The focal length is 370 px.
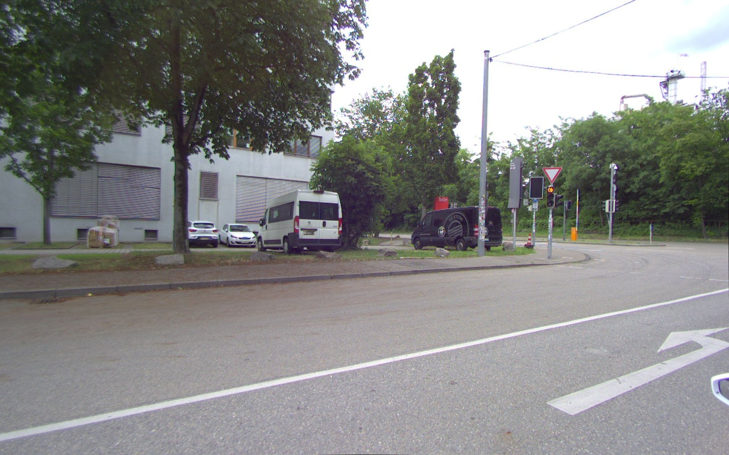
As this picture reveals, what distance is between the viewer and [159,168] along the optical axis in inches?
1006

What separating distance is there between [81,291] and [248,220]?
2154cm

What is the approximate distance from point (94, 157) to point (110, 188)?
3728 mm

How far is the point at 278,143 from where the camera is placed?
14.1 metres

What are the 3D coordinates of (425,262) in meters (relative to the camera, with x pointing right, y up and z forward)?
(2.00, -1.09, 12.89)

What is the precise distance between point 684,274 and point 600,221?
33437mm

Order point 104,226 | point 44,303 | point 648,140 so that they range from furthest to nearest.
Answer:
point 648,140, point 104,226, point 44,303

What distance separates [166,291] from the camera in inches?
310

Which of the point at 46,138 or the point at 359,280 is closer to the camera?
the point at 359,280

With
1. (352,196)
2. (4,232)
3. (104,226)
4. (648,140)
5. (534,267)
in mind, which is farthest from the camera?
(648,140)

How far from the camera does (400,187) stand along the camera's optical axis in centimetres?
2982

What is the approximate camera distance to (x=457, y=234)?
65.5 ft

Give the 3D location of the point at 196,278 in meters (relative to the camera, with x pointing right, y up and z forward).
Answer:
(-4.01, -1.08, 8.79)

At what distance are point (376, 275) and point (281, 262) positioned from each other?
3.12m

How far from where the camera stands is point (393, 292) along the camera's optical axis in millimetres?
8219

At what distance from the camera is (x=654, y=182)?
3590 centimetres

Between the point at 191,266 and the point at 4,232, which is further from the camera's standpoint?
the point at 4,232

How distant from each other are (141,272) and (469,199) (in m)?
50.6

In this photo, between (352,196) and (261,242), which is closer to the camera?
(261,242)

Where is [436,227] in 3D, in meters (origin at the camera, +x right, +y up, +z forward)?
(3.88, 0.17, 20.93)

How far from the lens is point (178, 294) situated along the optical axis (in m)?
7.59

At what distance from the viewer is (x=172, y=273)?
9.28 meters

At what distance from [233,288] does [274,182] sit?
22.6 metres
